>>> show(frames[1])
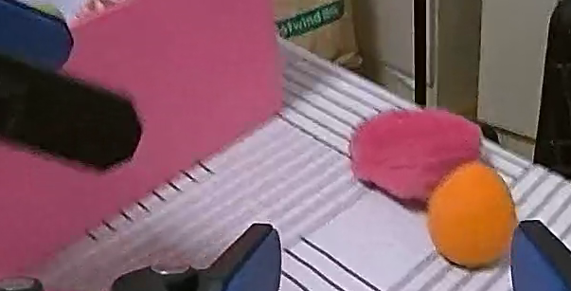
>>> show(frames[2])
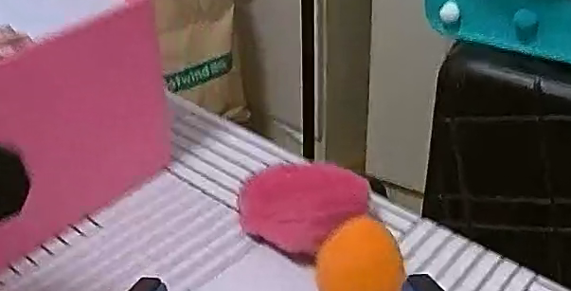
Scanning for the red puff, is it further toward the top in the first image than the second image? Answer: yes
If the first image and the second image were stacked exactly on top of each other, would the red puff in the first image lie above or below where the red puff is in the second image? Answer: above
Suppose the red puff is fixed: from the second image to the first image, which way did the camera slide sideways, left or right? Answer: left
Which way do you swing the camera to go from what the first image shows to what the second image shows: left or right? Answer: right
